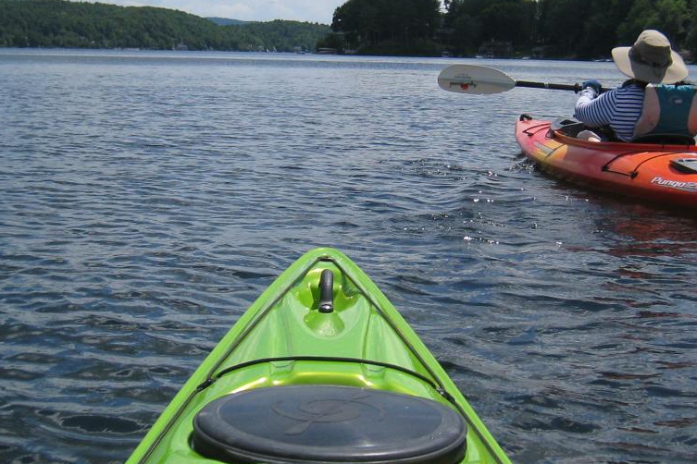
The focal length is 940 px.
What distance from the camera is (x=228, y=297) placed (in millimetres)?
7043

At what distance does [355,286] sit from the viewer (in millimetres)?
5060

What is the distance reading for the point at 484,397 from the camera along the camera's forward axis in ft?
17.1

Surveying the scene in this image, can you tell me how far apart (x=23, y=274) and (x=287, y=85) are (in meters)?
35.4

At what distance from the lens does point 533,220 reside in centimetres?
1009

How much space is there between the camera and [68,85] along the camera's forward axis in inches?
1397

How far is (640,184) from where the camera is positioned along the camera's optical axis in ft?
34.6

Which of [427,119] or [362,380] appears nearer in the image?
[362,380]

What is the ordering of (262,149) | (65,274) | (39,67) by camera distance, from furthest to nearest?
(39,67) → (262,149) → (65,274)

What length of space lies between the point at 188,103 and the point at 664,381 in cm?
2445

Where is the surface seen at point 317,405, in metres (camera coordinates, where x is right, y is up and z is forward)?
(-0.10, -0.55, 3.13)

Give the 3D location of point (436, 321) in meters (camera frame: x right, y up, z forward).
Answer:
(0.61, -0.61, 6.59)

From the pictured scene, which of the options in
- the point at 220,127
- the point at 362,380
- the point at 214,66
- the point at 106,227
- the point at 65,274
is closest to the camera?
the point at 362,380

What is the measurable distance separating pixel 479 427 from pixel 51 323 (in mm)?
3839

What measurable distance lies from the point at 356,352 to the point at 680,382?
2372 mm

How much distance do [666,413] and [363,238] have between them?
15.0ft

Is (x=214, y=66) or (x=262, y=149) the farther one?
(x=214, y=66)

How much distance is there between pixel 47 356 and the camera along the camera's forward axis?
19.1 ft

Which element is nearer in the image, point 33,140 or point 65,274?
point 65,274

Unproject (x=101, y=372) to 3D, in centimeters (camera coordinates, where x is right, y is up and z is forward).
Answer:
(-139, -78, 556)

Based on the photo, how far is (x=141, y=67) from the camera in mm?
62170

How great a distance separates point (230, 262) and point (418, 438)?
532cm

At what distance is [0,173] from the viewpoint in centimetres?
1269
